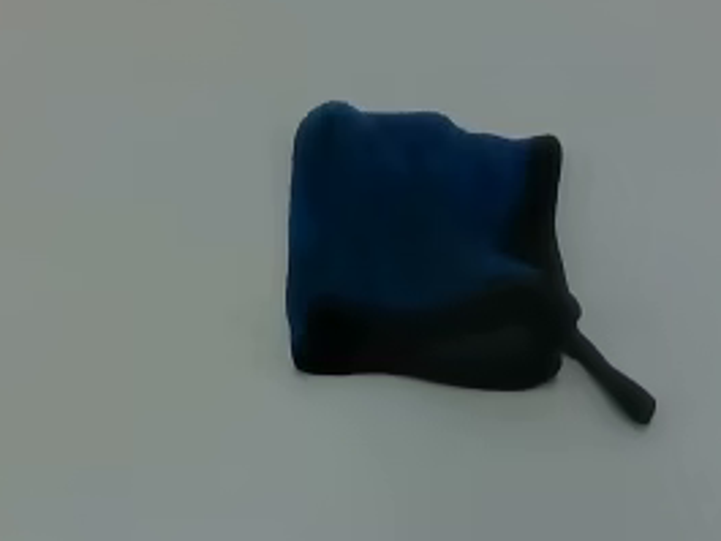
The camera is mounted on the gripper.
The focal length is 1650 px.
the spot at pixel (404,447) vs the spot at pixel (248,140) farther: spot at pixel (248,140)
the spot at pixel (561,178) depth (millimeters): 623
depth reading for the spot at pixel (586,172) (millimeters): 628
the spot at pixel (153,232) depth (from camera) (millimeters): 609
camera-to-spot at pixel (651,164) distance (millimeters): 630
